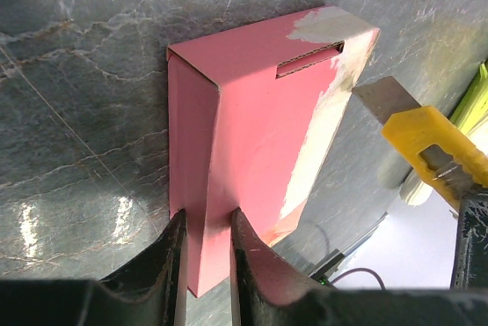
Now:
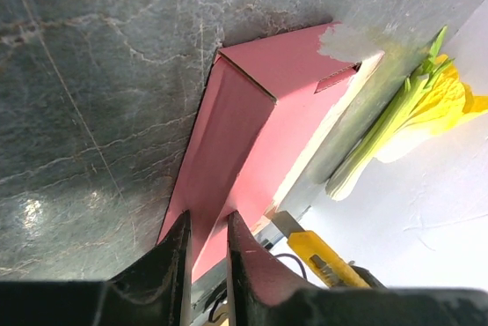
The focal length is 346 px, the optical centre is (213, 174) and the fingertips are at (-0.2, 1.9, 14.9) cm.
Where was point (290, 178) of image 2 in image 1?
[302, 176]
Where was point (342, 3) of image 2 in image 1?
[338, 0]
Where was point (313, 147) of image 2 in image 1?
[319, 141]
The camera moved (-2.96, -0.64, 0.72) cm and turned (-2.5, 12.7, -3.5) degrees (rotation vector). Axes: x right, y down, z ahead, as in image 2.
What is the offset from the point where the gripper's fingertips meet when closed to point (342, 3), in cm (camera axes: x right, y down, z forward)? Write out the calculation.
Match in image 1: (338, 0)
Lens distortion: small
Without the rotation = (338, 0) rotated by (2.5, -12.7, 3.5) degrees = (269, -3)
Shift in x = 269 - 342 = -73 px
Pixels from centre = 269 - 213 = 56 px
Depth = (focal length * move right - pixels from centre * move ahead) / shift = (346 * (-2.96) - 56 * 0.72) / (-73) = (-1024.16 - 40.32) / (-73) = -1064.48 / (-73) = 14.6 cm
Right of the camera ≈ 5.5 cm
Down from the camera ≈ -7.4 cm
Offset = (right, down, depth) - fingertips = (5.5, -7.4, 14.6) - (-0.2, 1.9, 14.9) = (5.7, -9.3, -0.3) cm
Between the fingers? no
